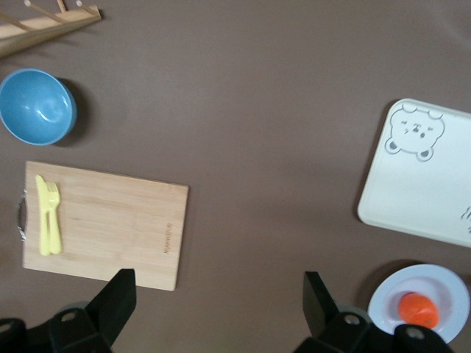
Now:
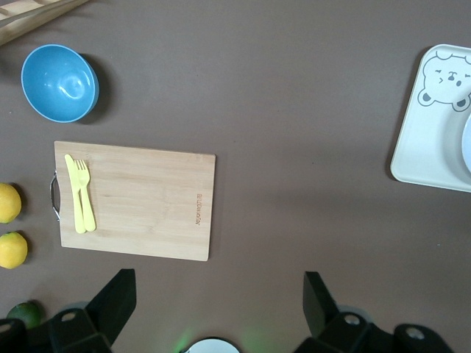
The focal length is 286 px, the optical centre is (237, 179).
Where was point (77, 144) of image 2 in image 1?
[50, 166]
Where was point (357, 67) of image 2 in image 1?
[329, 112]
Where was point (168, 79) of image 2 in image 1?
[146, 110]
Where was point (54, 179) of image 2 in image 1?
[23, 199]
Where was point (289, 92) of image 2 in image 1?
[264, 131]
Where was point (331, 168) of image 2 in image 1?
[301, 206]
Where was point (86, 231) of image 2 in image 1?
[51, 253]
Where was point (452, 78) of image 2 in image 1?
[416, 130]
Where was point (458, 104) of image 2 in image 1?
[422, 155]
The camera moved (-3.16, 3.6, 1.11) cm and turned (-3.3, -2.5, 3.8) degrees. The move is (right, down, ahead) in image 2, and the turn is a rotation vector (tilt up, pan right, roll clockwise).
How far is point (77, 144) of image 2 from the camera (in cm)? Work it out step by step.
In image 1: (50, 166)
Lens distortion: small
With the camera's turn undone = (50, 166) rotated by (3.3, 2.5, -3.8) degrees = (66, 162)
Disparity in y = 162 - 144 = 18 px
Pixels from centre = 162 - 179 = -17 px
Depth = (focal length * move down - pixels from centre * move ahead) / disparity = (286 * 3.6 - (-17) * 1.11) / 18 = (1029.6 - (-18.87)) / 18 = 1048.47 / 18 = 58.2 cm
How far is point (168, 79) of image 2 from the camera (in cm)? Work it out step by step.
In image 1: (146, 110)
Lens distortion: small
With the camera's turn undone = (146, 110) rotated by (3.3, 2.5, -3.8) degrees = (153, 99)
Disparity in y = 99 - 79 = 20 px
Pixels from centre = 99 - 179 = -80 px
Depth = (focal length * move down - pixels from centre * move ahead) / disparity = (286 * 3.6 - (-80) * 1.11) / 20 = (1029.6 - (-88.8)) / 20 = 1118.4 / 20 = 55.9 cm
